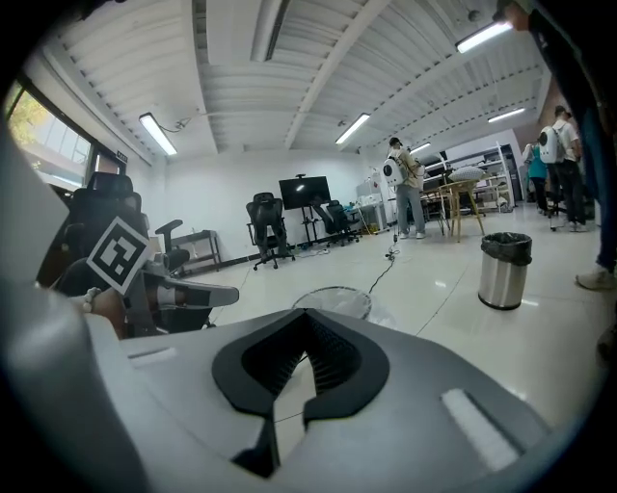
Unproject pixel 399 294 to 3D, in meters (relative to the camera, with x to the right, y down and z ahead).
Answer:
(0.554, 0.320, 0.765)

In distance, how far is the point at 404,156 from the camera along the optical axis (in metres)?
1.844

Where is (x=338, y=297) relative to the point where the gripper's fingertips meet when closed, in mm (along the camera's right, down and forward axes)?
(114, 139, 370)

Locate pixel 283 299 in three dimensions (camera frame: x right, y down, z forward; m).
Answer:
(-0.180, 0.443, 1.044)

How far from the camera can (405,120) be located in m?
2.855

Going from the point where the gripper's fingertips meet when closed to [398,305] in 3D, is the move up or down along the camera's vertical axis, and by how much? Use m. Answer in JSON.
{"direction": "down", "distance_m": 0.292}

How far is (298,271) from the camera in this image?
1.744m

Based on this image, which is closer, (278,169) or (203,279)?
(203,279)

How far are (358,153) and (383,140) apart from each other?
98.1 centimetres

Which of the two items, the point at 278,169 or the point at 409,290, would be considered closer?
the point at 409,290

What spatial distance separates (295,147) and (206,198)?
2756 millimetres

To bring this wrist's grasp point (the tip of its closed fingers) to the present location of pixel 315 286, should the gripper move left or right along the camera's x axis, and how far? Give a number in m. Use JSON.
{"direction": "right", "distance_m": 0.073}

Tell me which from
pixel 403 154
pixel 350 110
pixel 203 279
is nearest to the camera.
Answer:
pixel 403 154

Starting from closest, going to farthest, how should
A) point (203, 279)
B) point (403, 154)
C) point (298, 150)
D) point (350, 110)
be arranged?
point (403, 154) → point (203, 279) → point (350, 110) → point (298, 150)

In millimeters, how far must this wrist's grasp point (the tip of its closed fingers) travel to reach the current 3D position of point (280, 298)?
1058

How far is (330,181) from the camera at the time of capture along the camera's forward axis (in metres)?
4.077

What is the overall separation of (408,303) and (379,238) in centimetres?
234.4

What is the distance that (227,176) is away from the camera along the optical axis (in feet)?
10.129

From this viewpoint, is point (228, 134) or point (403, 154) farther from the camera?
point (228, 134)

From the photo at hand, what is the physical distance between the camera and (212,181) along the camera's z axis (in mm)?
2961

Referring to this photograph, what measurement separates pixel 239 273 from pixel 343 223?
84.67 inches

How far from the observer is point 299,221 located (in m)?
3.641

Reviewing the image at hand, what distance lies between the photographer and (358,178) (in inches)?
174.43

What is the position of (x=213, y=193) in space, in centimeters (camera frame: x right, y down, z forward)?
(-220.8, -113.2, 297.4)

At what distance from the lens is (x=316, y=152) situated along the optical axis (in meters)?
3.966

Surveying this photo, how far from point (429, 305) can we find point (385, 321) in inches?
10.24

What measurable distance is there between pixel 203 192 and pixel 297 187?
2.223m
